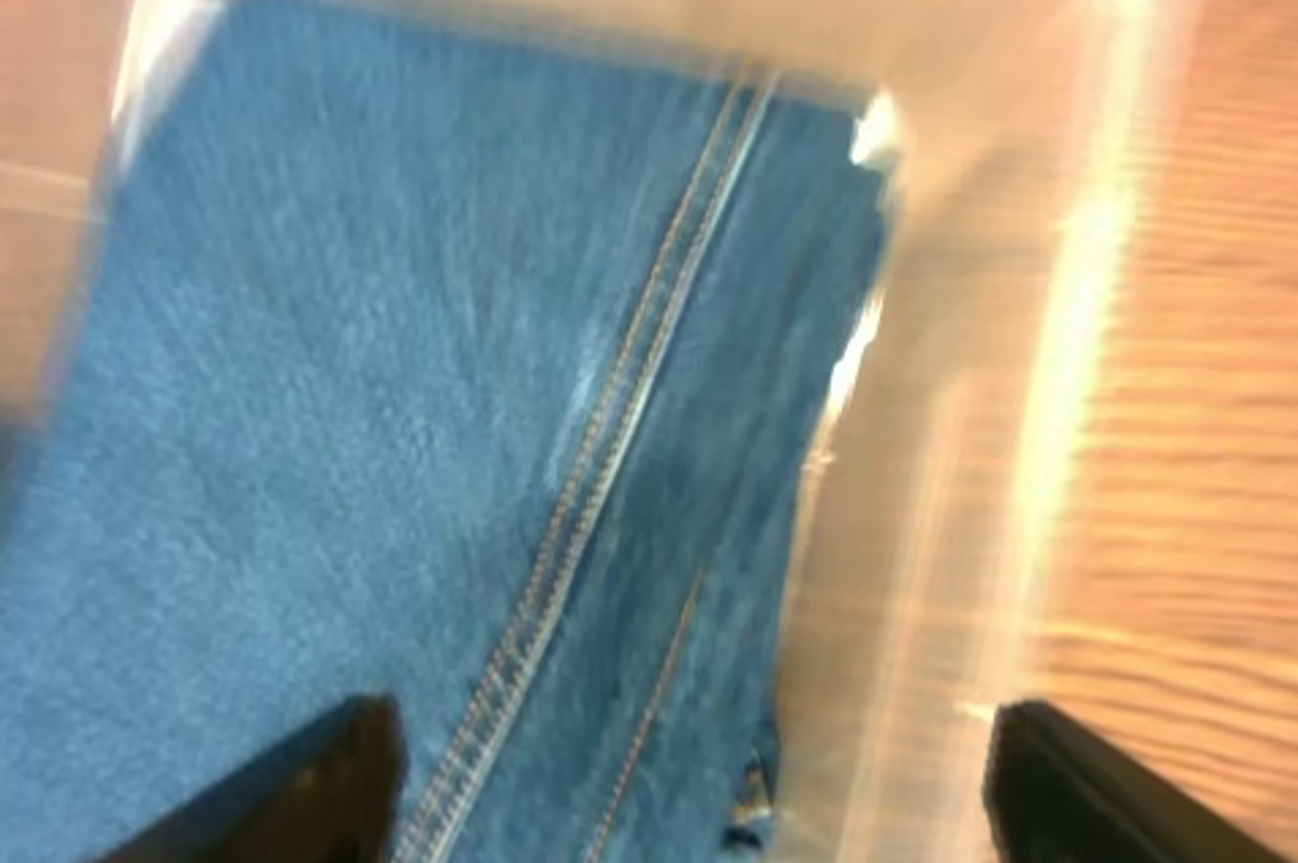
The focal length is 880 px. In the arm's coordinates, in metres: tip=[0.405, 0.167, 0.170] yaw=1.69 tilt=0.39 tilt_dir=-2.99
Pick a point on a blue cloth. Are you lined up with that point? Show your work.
Blue cloth: at (487, 261)
Spot straight below the gripper: (701, 563)
Gap right in the image ~ -0.047 m
Gap up in the image ~ 0.066 m
Image right, in the arm's axes = (cos(yaw), sin(yaw)) = (cos(1.69), sin(1.69)) = (-0.119, 0.993)
Image up, in the arm's axes = (-sin(yaw), cos(yaw)) = (-0.993, -0.119)
Move = gap right * image right + gap up * image up = -0.047 * (-0.119, 0.993) + 0.066 * (-0.993, -0.119) = (-0.060, -0.055) m
Goal = tip + move = (0.405, 0.167) + (-0.060, -0.055) = (0.345, 0.112) m
Length of the move = sqrt((-0.060)**2 + (-0.055)**2) = 0.081 m
Lined up (within 0.02 m)? 0.081 >= 0.02, so no
